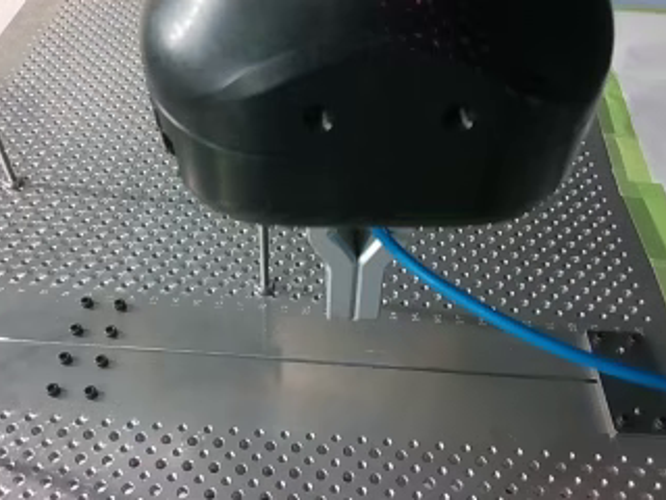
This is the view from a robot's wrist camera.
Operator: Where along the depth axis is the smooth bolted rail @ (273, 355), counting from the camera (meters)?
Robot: 0.541 m
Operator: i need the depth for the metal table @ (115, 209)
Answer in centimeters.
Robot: 65.1 cm
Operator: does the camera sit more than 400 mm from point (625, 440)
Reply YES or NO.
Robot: YES
